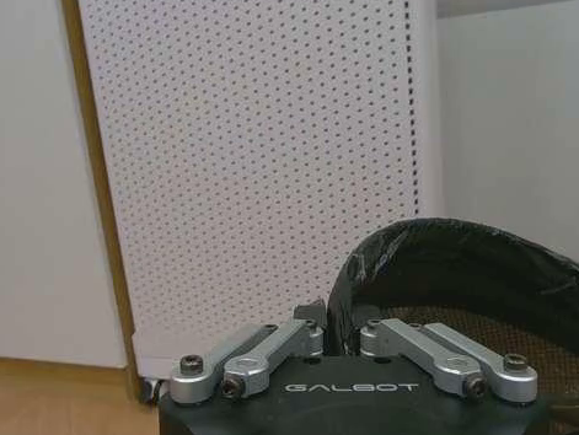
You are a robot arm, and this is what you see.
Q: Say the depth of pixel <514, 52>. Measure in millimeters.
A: 986 mm
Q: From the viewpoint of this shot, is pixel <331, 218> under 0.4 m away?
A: no
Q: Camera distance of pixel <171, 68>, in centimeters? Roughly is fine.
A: 73 cm
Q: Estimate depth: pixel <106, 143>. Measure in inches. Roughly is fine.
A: 32 in
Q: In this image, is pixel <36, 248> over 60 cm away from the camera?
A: yes
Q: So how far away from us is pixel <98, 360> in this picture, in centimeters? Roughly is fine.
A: 93 cm
